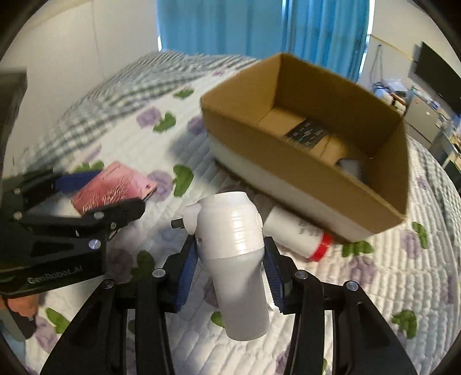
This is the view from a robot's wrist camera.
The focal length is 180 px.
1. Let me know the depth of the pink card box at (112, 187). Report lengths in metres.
The depth is 0.133 metres.
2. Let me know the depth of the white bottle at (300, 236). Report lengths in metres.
The depth is 0.164 metres.
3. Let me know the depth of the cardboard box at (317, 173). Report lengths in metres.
The depth is 0.125 metres.
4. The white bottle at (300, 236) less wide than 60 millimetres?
Yep
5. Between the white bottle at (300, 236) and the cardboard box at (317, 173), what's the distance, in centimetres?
7.0 centimetres
